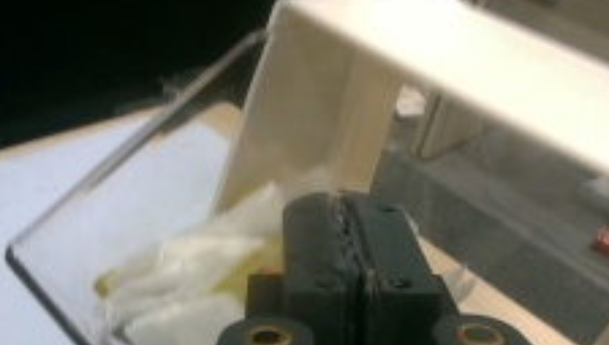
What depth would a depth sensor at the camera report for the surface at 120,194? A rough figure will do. About 163 mm
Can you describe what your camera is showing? My black gripper is in front of a tilted clear-sided container with pale, crumpled white and yellowish items in it or behind it, and a light-coloured panel runs across the top right.
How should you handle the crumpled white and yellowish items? Pinch them gently, without tearing them
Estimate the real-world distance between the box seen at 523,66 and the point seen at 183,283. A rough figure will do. About 110 mm
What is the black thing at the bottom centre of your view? My gripper
